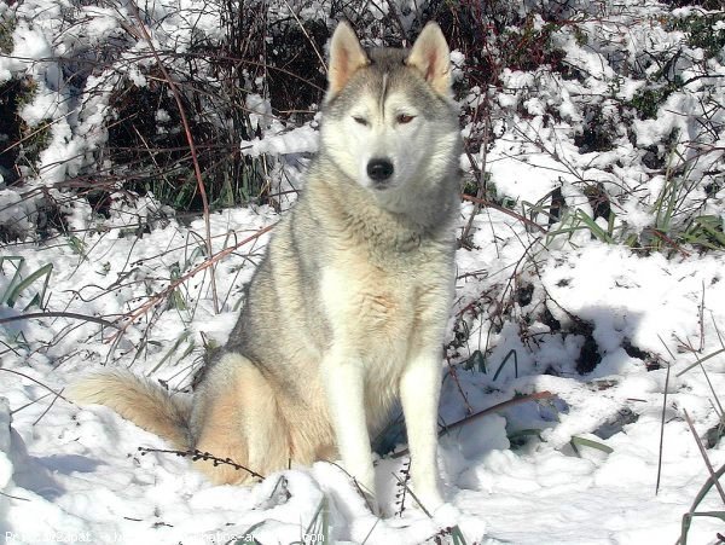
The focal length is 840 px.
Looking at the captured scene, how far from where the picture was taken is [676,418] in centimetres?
379

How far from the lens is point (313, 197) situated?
3574 mm

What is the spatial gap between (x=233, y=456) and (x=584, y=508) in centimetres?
143

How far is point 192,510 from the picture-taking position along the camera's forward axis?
298 cm

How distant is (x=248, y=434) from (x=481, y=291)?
2.05 meters

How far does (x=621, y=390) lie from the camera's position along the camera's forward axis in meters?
4.04

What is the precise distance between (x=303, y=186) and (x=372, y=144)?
1.95ft

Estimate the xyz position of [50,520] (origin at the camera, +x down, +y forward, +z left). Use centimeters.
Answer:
(73, 247, 92)

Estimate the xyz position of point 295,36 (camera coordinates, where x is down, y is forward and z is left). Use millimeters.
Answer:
(-2010, 7160, 572)

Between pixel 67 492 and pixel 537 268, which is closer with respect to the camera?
pixel 67 492

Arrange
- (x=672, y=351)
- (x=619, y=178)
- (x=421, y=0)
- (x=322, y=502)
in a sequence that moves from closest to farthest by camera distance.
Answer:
(x=322, y=502) → (x=672, y=351) → (x=619, y=178) → (x=421, y=0)

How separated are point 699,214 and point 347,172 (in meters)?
2.87

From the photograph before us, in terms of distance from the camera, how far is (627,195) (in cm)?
560

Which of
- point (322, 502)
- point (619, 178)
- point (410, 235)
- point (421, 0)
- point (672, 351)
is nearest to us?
point (322, 502)

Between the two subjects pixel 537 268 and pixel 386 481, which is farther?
pixel 537 268

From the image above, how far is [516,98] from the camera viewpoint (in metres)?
6.54

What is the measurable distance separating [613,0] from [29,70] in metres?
5.19

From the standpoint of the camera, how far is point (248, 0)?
691 cm

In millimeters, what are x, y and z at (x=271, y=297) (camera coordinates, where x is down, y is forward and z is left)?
(115, 3818, 415)

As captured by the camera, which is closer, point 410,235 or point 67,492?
point 67,492

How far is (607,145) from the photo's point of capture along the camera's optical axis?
6.72 meters

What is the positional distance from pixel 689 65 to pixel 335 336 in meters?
4.95

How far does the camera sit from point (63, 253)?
627 centimetres
